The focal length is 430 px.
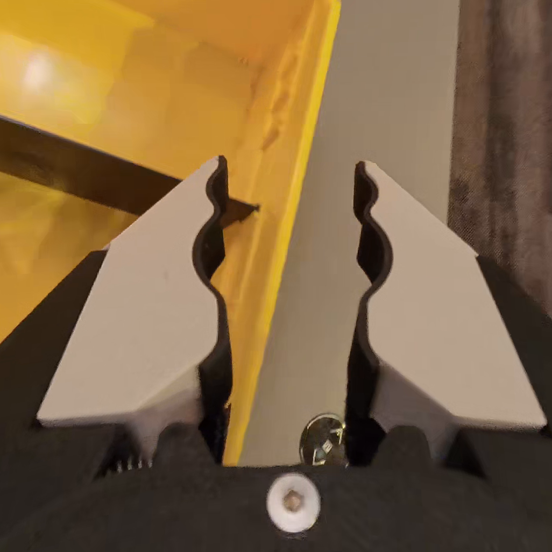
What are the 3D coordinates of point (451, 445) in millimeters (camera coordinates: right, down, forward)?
(26, 24, 68)

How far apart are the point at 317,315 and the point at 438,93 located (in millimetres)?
218

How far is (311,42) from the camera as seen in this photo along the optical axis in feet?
0.670

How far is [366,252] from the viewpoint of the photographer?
108 mm

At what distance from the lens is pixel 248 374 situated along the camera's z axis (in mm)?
159

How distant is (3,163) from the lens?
8.32 inches

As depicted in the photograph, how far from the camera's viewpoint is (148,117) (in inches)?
10.16

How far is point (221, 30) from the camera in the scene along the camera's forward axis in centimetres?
26.3

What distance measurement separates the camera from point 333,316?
0.932 feet

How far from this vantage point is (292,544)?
5.2cm

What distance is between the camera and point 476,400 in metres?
0.068

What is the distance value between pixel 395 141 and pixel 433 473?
0.995ft

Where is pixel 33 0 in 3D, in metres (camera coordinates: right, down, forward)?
(-0.145, -0.165, 0.242)

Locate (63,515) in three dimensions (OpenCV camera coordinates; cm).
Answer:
(-2.3, 2.6, 5.4)
